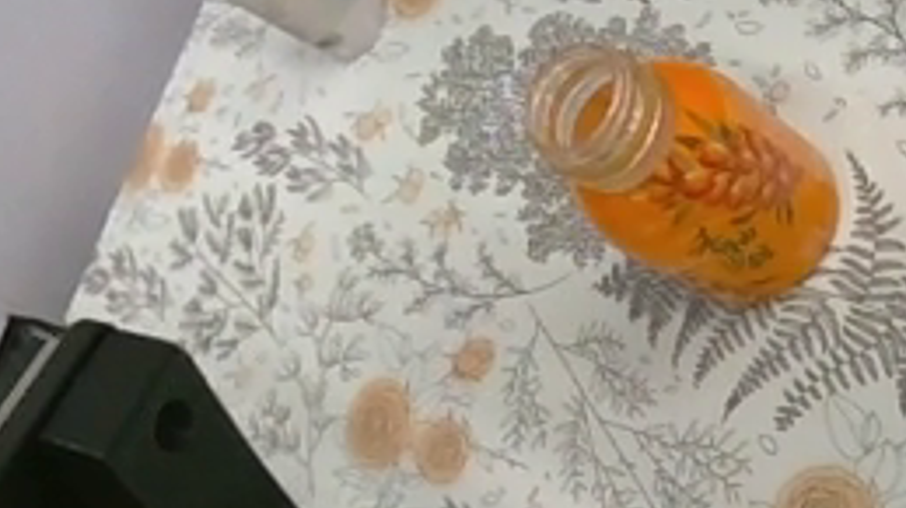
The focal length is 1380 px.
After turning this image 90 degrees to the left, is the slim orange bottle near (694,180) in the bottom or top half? Top
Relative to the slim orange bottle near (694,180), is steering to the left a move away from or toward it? Away from
